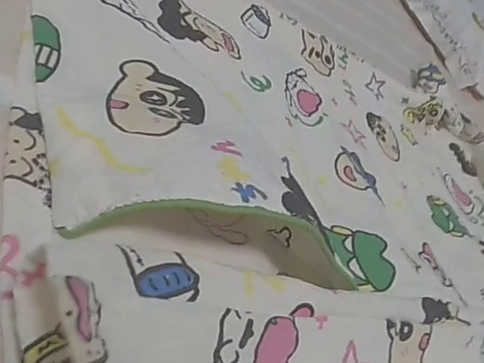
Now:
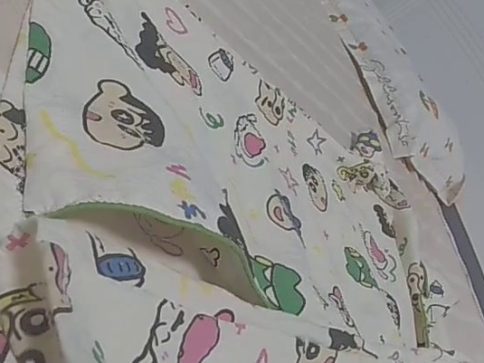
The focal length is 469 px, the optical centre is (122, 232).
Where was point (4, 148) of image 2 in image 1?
[22, 160]
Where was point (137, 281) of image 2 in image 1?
[191, 295]
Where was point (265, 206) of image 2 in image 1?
[333, 168]
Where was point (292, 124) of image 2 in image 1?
[346, 71]
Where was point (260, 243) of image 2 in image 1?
[334, 211]
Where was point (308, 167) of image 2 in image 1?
[372, 116]
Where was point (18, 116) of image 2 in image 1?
[33, 121]
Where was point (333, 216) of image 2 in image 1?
[408, 165]
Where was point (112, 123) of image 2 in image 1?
[142, 108]
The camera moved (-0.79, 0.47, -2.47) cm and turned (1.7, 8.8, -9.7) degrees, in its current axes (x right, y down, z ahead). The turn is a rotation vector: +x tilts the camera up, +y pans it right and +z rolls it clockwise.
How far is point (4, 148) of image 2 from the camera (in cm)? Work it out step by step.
Same point in image 1: (22, 160)
Lens distortion: small
Corrected for the turn = (22, 160) rotated by (-1.7, -8.8, 9.7) degrees = (-42, 149)
Shift in x = -42 − 4 = -46 px
Pixels from centre = -42 − 122 = -164 px
Depth = (focal length × move right − pixels from centre × move ahead) / shift = (469 × (-0.79) − (-164) × (-2.47)) / (-46) = (-370.51 − 405.08) / (-46) = -775.59 / (-46) = 16.9 cm
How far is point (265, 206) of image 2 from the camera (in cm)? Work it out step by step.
Same point in image 1: (333, 168)
Lens distortion: too large to triangulate
Depth by eye ≈ 29.5 cm
